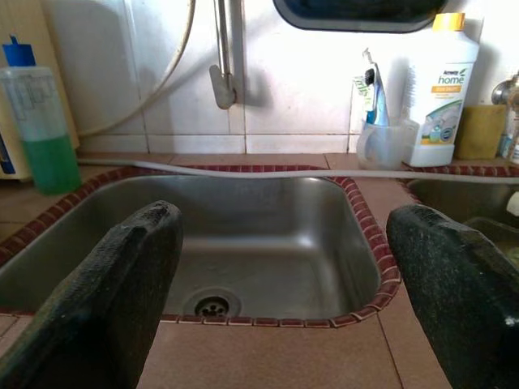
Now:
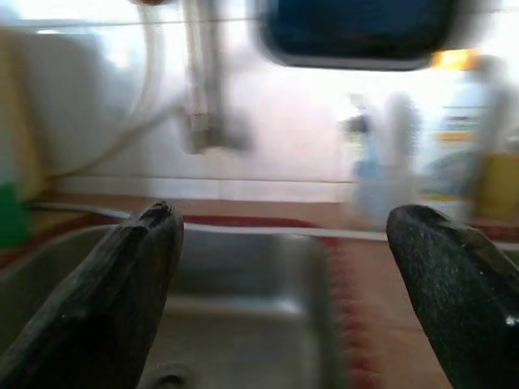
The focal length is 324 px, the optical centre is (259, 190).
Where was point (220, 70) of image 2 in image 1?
[241, 33]
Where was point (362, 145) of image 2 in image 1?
[372, 97]
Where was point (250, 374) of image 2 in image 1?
[279, 292]
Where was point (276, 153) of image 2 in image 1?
[291, 110]
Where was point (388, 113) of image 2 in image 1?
[389, 72]
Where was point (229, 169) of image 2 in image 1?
[248, 125]
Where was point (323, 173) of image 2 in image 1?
[332, 126]
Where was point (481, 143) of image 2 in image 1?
[466, 94]
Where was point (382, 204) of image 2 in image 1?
[386, 148]
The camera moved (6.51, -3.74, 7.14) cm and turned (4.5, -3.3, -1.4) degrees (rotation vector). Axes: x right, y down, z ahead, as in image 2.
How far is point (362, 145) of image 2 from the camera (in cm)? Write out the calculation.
Match in image 1: (372, 97)
Lens distortion: small
Corrected for the turn = (372, 97) rotated by (-4.5, 3.3, 1.4) degrees = (393, 125)
Shift in x = 393 - 362 = 31 px
Pixels from centre = 393 - 259 = 134 px
Depth = (focal length * move right - pixels from centre * move ahead) / shift = (324 * 6.51 - 134 * 7.14) / 31 = (2109.24 - 956.76) / 31 = 1152.48 / 31 = 37.2 cm
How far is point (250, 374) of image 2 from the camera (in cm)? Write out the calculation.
Match in image 1: (279, 292)
Lens distortion: small
Corrected for the turn = (279, 292) rotated by (-4.5, 3.3, 1.4) degrees = (296, 322)
Shift in y = 322 - 374 = -52 px
Pixels from centre = 322 - 190 = 132 px
Depth = (focal length * move down - pixels from centre * move ahead) / shift = (324 * (-3.74) - 132 * 7.14) / (-52) = (-1211.76 - 942.48) / (-52) = -2154.24 / (-52) = 41.4 cm
